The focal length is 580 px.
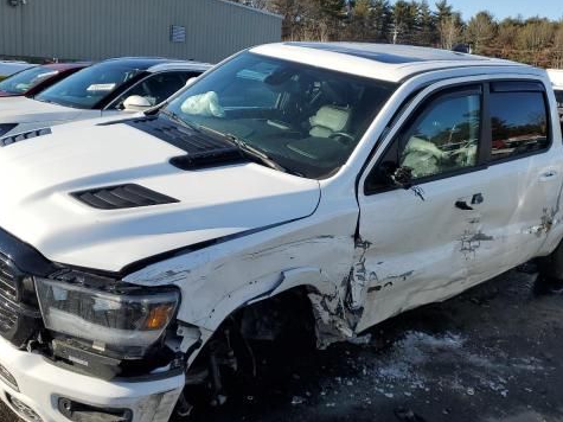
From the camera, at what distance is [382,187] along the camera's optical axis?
3.00 metres

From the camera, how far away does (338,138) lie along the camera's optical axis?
3.13 meters

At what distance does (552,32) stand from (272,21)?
52.3 metres

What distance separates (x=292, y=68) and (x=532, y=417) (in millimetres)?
2532

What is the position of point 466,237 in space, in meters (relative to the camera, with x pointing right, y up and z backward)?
(1.16, -0.17, -3.66)

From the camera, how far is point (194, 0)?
2739cm

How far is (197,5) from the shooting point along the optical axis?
27.5 metres

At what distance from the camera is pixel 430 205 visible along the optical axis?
3266 mm

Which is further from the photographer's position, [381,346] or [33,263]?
[381,346]

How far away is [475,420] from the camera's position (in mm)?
3288

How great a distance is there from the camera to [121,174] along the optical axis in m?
2.70

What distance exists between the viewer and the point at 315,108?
338 centimetres

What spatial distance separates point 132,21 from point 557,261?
23995mm

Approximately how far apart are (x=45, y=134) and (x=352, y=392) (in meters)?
2.33

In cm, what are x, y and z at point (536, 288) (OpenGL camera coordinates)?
(233, -71, -536)

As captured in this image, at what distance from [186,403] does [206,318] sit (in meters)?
0.51

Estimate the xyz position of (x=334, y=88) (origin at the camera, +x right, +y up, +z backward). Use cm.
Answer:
(32, 73, -344)

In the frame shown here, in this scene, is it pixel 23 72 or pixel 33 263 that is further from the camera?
pixel 23 72

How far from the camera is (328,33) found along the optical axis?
208 feet

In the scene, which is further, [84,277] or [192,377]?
[192,377]

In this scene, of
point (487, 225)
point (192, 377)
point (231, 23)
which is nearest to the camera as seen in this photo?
point (192, 377)

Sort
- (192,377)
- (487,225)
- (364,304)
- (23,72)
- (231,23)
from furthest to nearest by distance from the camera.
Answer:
(231,23) > (23,72) > (487,225) > (364,304) > (192,377)

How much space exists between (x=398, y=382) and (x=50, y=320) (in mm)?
2164
